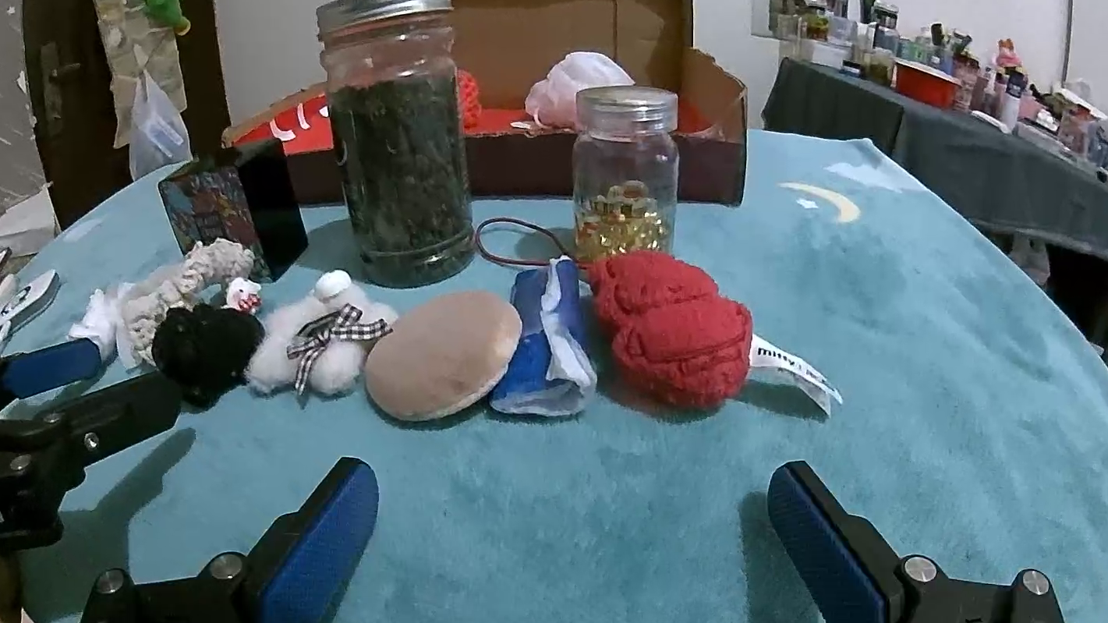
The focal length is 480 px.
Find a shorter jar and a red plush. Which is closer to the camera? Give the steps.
Shorter jar: pixel (623, 148), depth ≈ 16.9 cm
Red plush: pixel (680, 338), depth ≈ 13.5 cm
Comparison: 13.5 < 16.9
Closer: red plush
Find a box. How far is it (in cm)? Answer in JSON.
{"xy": [238, 194], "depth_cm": 18.2}
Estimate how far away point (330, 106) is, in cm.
16.2
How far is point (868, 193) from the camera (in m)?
0.307
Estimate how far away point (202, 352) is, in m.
0.133
